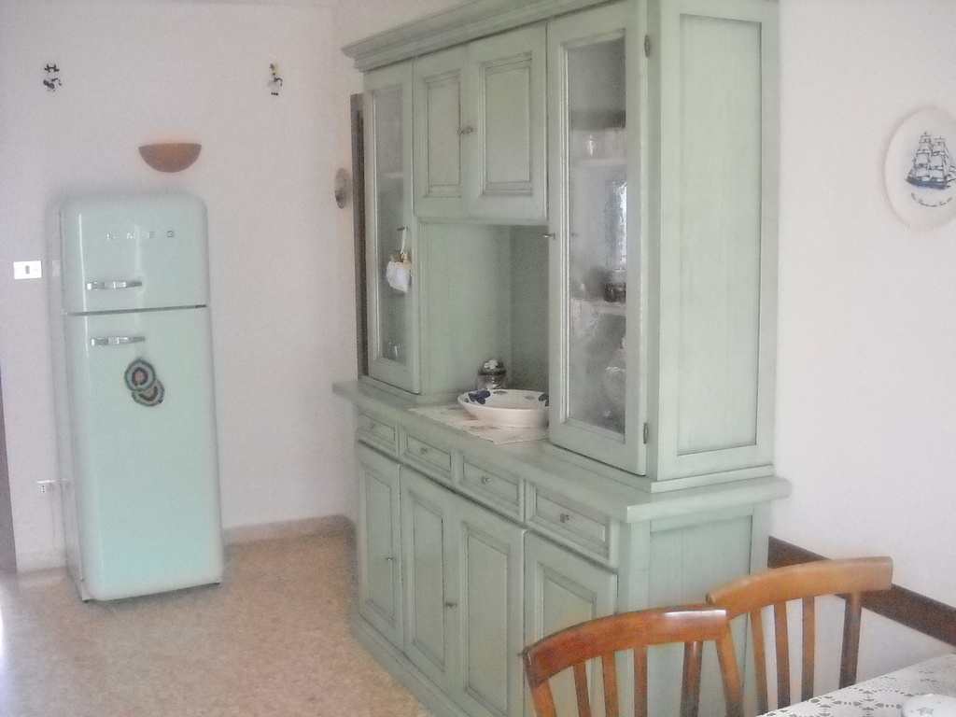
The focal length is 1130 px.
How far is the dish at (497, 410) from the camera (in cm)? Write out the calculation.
Edges: (457, 401), (548, 405)
Physical size ≈ 29.3 cm
Size in the image = √((548 − 457)² + (405 − 401)²) = 91 px
Distance from the camera = focal length × physical size / size in the image = 1130 × 29.3 / 91 = 363.8 cm
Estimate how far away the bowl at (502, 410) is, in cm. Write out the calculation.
Edges: (458, 402), (548, 402)
Physical size ≈ 29.2 cm
Size in the image = 548 − 458 = 90 px
Distance from the camera = focal length × physical size / size in the image = 1130 × 29.2 / 90 = 366.6 cm
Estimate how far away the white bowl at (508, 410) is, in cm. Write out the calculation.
Edges: (457, 401), (548, 405)
Physical size ≈ 29.3 cm
Size in the image = √((548 − 457)² + (405 − 401)²) = 91 px
Distance from the camera = focal length × physical size / size in the image = 1130 × 29.3 / 91 = 363.8 cm
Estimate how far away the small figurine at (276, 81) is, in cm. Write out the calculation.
Edges: (276, 65), (275, 96)
Physical size ≈ 14.8 cm
Size in the image = √((276 − 275)² + (96 − 65)²) = 31 px
Distance from the camera = focal length × physical size / size in the image = 1130 × 14.8 / 31 = 539.5 cm
